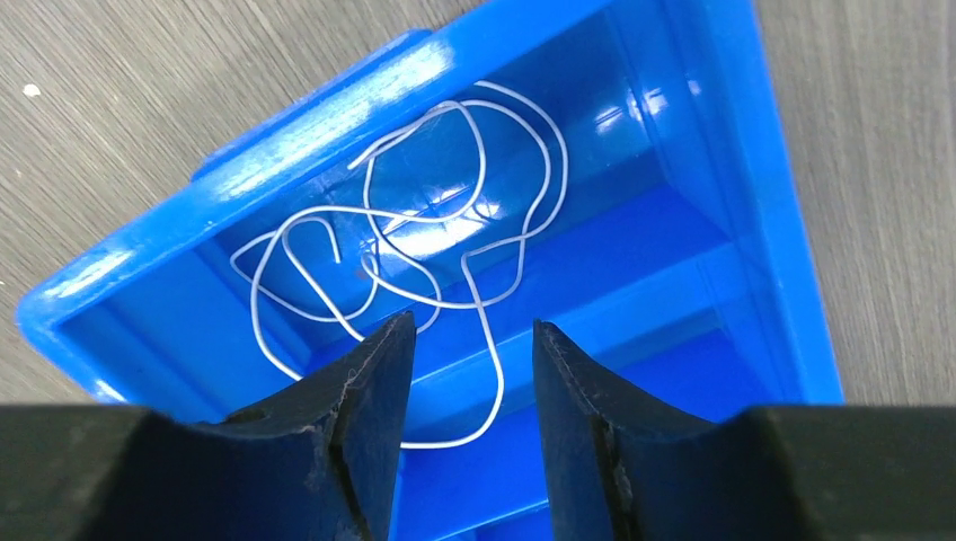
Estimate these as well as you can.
Q1. What's the horizontal offset of the blue bin located at (669,273) from the tool tip in this view? A rough figure will do. Answer in a sentence.
A1. The left/right displacement of the blue bin located at (669,273) relative to the tool tip is 6 cm to the right.

